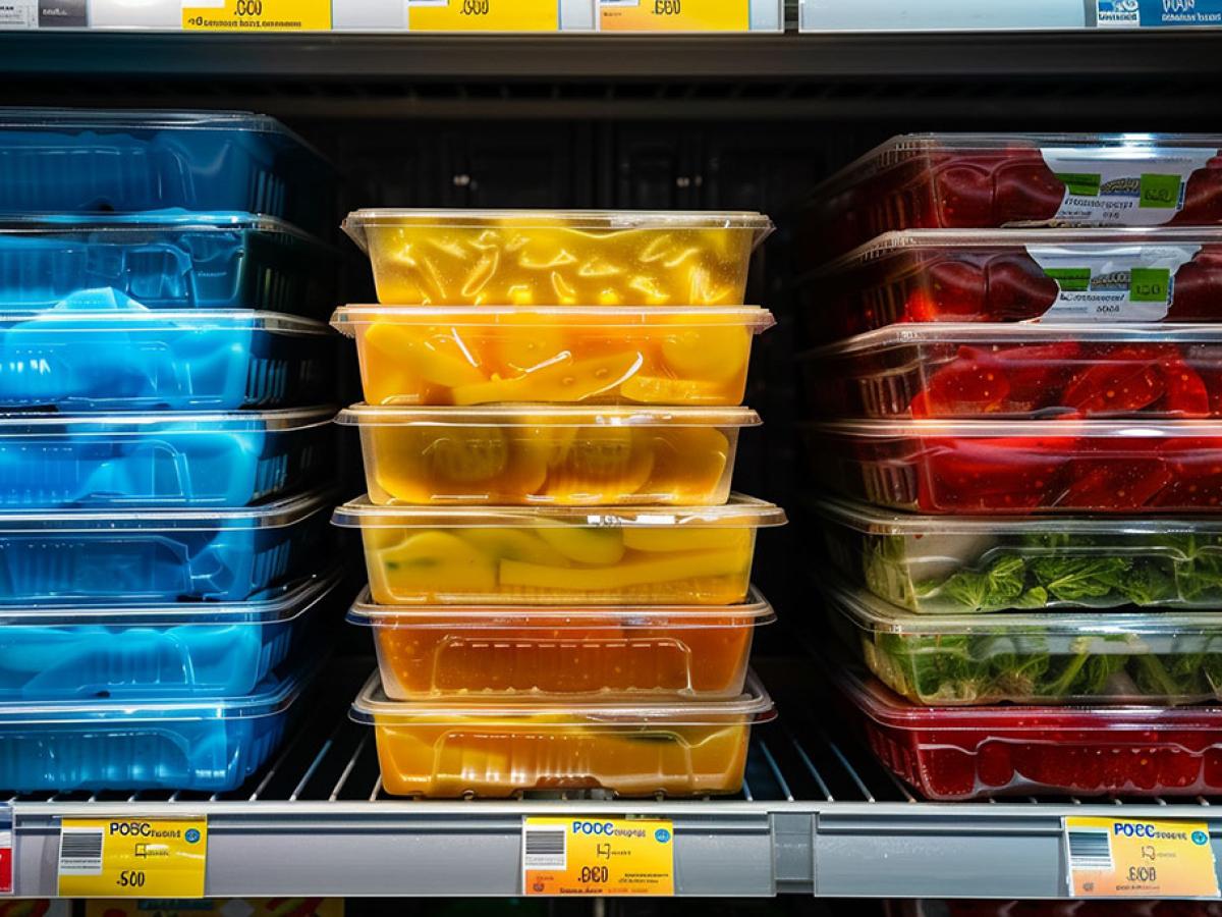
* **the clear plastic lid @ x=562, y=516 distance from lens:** 58.7 cm.
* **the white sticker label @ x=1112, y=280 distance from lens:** 59.2 cm.
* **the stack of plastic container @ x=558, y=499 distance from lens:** 59.8 cm.
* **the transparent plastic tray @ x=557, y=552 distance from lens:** 59.3 cm.
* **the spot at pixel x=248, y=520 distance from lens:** 59.8 cm.
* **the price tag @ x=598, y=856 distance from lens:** 56.6 cm.
